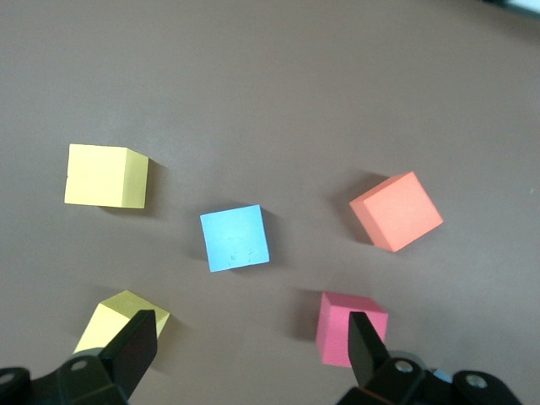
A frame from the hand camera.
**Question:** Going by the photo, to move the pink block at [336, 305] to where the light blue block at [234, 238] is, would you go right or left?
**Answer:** Left

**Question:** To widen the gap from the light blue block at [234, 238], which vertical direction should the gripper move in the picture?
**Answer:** Down

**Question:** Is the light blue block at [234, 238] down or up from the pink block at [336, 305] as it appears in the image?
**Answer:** Up

